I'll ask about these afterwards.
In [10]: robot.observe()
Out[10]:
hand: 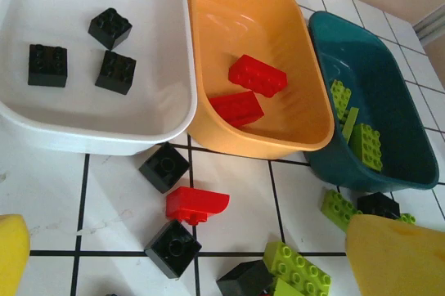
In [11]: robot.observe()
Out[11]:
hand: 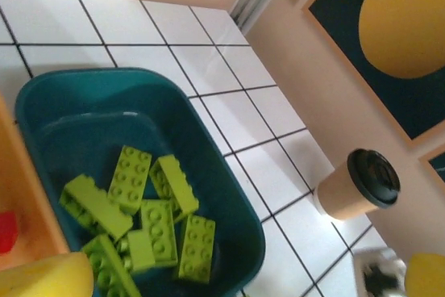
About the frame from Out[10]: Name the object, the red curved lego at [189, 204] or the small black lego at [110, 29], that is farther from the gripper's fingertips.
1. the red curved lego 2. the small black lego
2
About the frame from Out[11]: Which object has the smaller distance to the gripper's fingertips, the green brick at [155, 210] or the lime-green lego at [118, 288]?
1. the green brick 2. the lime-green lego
2
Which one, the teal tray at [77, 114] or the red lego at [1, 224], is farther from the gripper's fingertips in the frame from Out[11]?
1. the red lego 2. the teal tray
2
